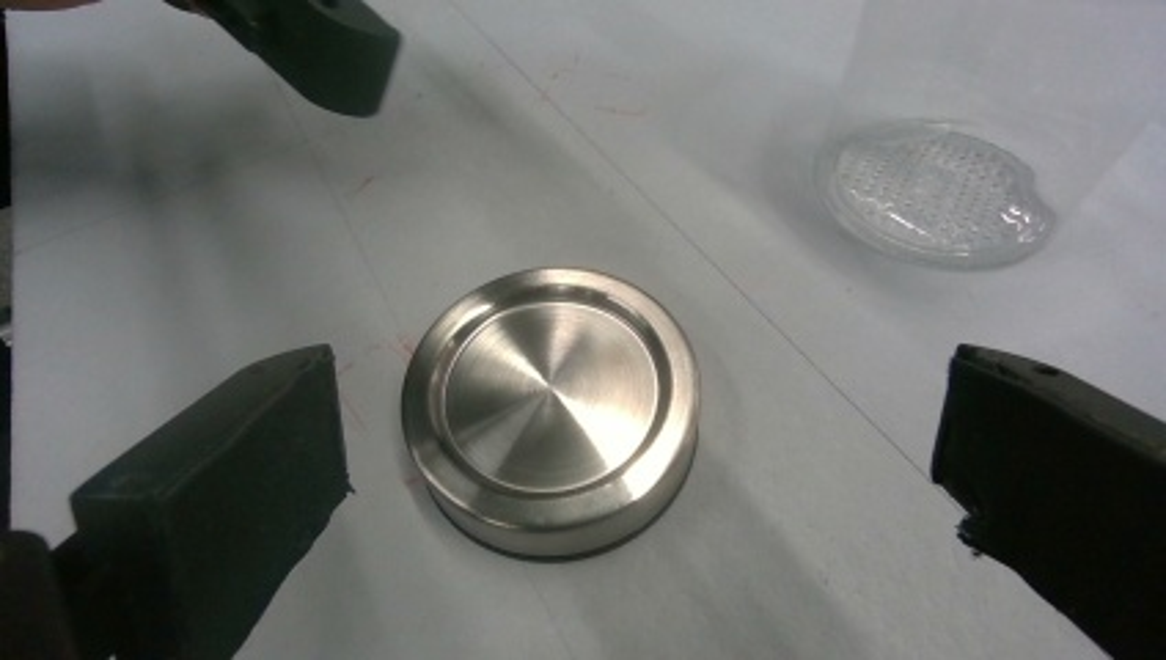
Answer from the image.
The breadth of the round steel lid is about 6.9 cm.
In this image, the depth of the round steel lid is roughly 14.1 cm.
